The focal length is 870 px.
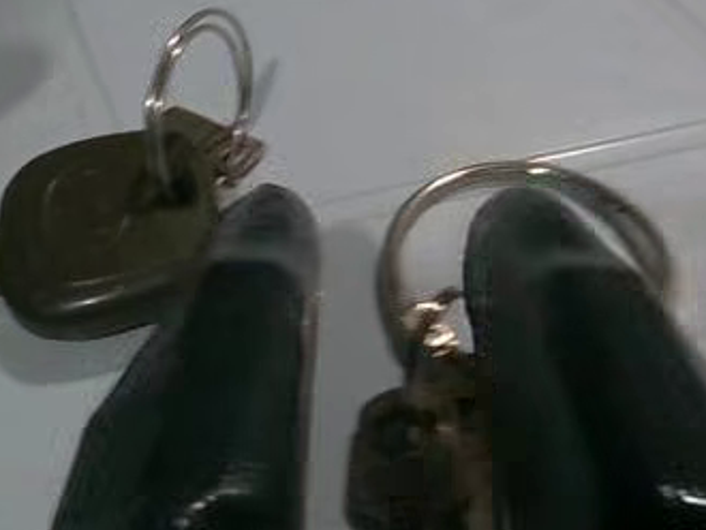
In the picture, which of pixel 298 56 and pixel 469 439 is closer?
pixel 469 439

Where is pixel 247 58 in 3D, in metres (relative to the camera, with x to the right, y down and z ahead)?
(-0.019, -0.036, 0.149)

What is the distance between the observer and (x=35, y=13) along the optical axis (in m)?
0.16

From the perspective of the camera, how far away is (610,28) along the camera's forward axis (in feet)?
0.51

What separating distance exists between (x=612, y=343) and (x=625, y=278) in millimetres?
13

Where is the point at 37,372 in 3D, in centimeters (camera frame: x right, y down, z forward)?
(-4.1, 1.4, 11.3)

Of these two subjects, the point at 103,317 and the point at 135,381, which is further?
the point at 103,317

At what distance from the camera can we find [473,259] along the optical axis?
0.10 meters

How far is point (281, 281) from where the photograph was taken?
7.6 centimetres

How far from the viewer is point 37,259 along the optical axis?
0.11 metres

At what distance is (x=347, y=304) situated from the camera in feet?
0.39

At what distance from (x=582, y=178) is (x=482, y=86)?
2.6 cm

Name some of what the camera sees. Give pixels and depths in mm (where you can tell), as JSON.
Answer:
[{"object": "large metal ring", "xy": [390, 255]}, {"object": "separate black-headed key", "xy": [75, 242], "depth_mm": 113}, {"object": "small split ring", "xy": [200, 82]}]

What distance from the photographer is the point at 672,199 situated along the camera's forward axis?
5.16 inches

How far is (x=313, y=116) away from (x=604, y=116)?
0.156 ft

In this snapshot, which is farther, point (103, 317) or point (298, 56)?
point (298, 56)

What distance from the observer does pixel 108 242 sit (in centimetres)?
11.3

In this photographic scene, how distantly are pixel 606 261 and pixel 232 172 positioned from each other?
6.4 centimetres
